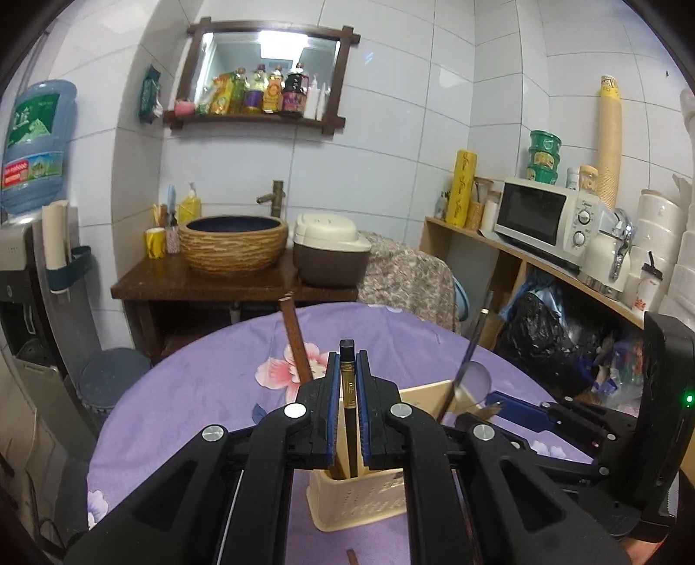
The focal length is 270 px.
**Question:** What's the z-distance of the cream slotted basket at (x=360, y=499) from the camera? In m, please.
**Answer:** 0.157 m

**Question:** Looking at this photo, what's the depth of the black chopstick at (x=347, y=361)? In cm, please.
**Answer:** 11.7 cm

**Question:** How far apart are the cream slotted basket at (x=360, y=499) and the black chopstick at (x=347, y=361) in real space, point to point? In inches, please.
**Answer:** 5.2 in

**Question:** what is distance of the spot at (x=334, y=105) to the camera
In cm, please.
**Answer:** 92.6 cm

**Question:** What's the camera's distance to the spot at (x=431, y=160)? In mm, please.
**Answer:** 1179 mm

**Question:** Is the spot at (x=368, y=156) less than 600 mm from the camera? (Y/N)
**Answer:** N

